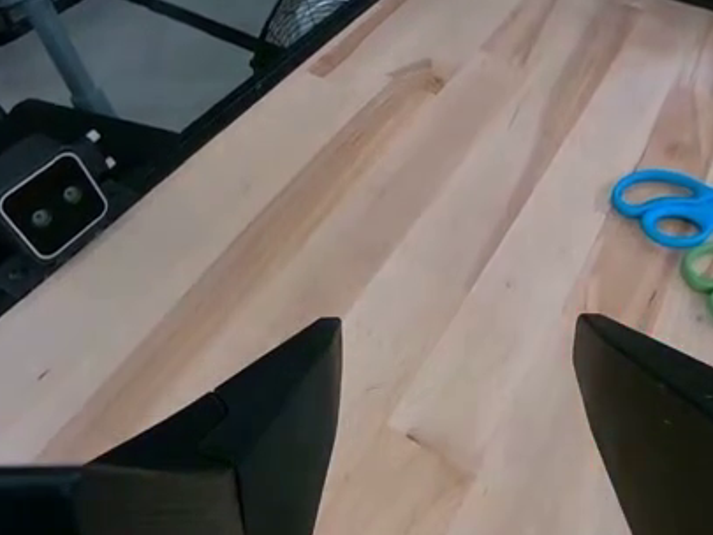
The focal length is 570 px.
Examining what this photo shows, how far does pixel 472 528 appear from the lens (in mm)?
224

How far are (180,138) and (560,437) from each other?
276 mm

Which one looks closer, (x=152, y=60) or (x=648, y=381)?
(x=648, y=381)

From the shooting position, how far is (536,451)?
238 mm

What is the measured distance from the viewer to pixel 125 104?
1674 millimetres

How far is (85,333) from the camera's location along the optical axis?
0.29 m

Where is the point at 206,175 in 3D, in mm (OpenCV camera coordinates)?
(-86, -54, 344)

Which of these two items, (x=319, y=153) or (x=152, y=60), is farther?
(x=152, y=60)

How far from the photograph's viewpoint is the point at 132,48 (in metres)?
1.85

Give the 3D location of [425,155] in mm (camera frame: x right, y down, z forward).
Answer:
(42, -68, 344)

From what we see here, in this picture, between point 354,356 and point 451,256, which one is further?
point 451,256

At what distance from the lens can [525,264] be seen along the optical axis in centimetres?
29.4

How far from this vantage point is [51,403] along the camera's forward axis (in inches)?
10.53

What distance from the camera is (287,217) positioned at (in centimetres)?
32.2

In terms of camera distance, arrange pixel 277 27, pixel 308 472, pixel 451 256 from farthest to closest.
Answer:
pixel 277 27 > pixel 451 256 > pixel 308 472

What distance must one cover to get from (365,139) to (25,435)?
22.9cm

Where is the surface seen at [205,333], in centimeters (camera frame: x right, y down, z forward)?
(-7.1, 3.1, 28.3)

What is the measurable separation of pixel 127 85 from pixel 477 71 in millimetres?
1586

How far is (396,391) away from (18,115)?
0.68 m

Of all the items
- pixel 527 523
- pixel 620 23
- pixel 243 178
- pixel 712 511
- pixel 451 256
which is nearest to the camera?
pixel 712 511

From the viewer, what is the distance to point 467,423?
0.813ft

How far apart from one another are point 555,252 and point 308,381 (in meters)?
0.24

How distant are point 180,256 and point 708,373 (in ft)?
0.90
